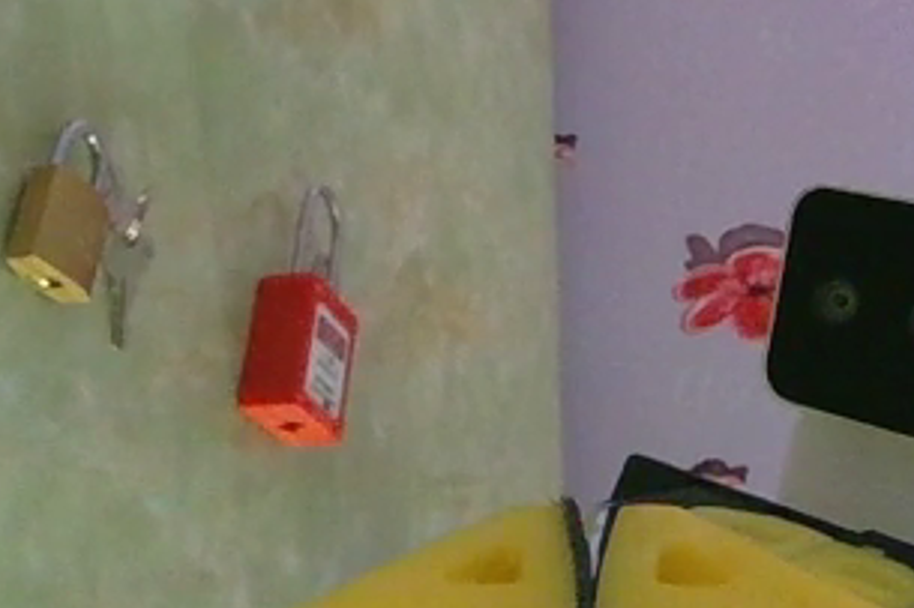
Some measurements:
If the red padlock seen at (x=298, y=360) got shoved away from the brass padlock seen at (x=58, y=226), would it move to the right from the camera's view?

yes

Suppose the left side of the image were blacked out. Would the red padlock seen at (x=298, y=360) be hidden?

yes

